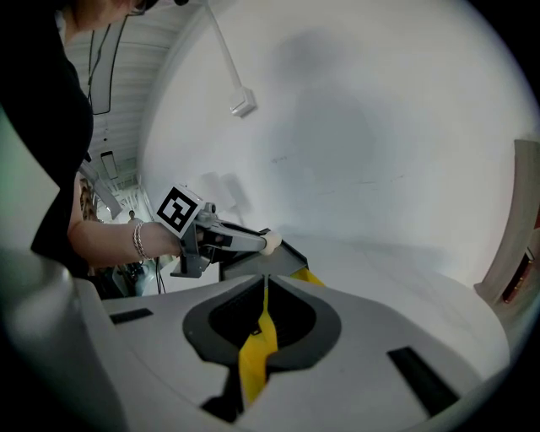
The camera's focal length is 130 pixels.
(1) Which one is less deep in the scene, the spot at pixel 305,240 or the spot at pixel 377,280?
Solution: the spot at pixel 377,280
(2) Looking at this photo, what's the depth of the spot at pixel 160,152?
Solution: 1016 millimetres
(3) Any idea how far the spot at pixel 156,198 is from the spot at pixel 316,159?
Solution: 2408 millimetres
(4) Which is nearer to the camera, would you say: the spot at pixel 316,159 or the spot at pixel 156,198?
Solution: the spot at pixel 316,159
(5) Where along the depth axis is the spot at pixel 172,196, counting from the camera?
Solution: 168 millimetres
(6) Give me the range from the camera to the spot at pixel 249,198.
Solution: 592 millimetres
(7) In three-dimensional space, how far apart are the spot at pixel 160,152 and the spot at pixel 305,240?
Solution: 1556 millimetres
